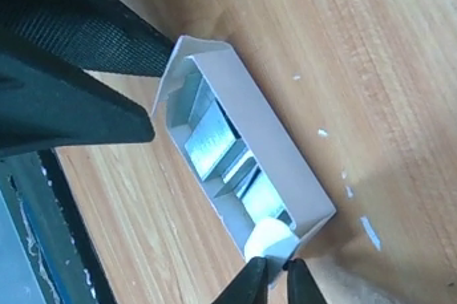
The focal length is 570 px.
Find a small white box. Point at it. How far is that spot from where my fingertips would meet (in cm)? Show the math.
Where the fingertips would meet: pixel (277, 269), depth ~ 14.9 cm
Small white box: pixel (261, 185), depth ~ 15.2 cm
Forward = object depth - fingertip depth = 15.2 - 14.9 = 0.3 cm
Right of the fingertips ~ -0.5 cm
Down from the fingertips ~ -2.2 cm
Distance = sqrt(forward**2 + right**2 + down**2) = sqrt(0.3**2 + (-0.5)**2 + (-2.2)**2) = 2.3 cm
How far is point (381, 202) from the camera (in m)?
0.13
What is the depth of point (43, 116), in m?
0.16
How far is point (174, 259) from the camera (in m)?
0.23
